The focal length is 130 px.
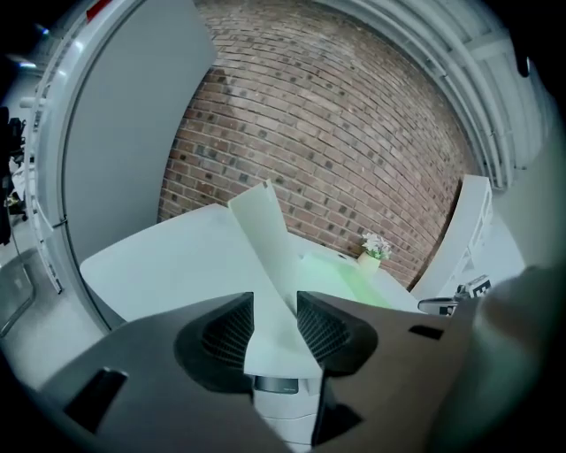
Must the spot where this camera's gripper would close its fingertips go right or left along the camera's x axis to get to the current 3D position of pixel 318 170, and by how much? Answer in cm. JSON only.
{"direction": "right", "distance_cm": 18.0}

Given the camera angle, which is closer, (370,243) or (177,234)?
(177,234)

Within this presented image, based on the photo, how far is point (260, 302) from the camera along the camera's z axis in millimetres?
238

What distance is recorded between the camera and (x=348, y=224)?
2.362 ft

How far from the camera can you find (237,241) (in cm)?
40.8

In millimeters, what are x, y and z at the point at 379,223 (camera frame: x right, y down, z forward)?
(620, -15, 728)

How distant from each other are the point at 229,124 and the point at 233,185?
1.020ft

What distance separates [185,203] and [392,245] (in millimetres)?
1352

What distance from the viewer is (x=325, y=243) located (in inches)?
29.47

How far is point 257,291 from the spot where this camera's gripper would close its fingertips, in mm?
181

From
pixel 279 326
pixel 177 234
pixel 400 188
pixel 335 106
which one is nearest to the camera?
pixel 279 326

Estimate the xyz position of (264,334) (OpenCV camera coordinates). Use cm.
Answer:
(-2.6, 17.4, 17.7)

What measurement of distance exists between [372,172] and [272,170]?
55.4 centimetres

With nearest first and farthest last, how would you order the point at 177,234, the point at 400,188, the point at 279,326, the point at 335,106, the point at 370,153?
the point at 279,326
the point at 177,234
the point at 335,106
the point at 370,153
the point at 400,188

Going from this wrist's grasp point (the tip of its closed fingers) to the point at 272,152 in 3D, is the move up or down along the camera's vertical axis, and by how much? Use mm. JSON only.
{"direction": "up", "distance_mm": 405}

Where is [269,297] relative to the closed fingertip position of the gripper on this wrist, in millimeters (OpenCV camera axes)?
(-33, 97, 149)

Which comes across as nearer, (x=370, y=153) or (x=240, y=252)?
(x=240, y=252)

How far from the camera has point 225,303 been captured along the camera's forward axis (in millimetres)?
80

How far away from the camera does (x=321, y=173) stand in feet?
2.07

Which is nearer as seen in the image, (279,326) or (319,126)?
(279,326)

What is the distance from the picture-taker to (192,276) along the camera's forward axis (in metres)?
0.21

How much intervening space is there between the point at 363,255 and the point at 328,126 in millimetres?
715

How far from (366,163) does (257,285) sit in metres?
0.78

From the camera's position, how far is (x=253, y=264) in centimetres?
33.9

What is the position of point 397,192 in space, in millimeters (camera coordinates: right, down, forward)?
(732, -211, 672)

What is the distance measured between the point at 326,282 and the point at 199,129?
0.89m

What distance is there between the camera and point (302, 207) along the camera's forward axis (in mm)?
680
